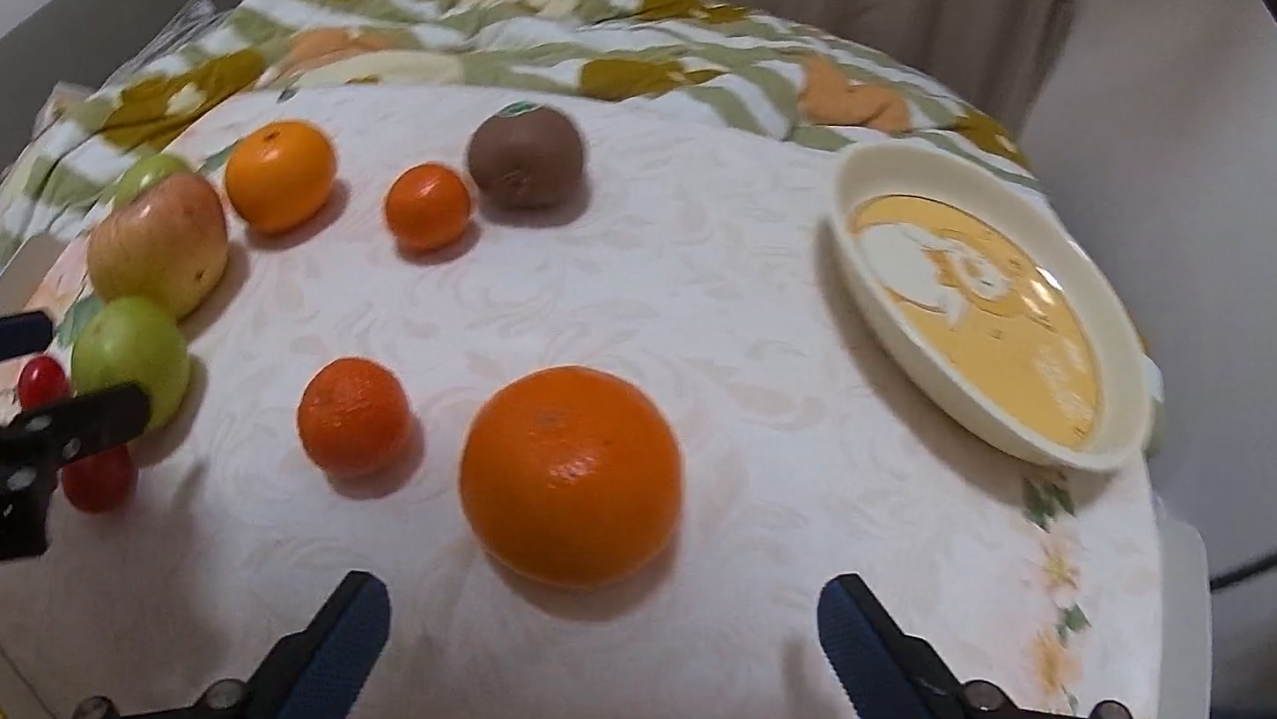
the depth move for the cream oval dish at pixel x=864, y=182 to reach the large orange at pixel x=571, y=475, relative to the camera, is closer
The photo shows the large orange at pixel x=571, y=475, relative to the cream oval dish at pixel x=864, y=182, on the left.
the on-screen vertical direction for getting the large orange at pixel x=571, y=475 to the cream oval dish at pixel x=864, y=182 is up
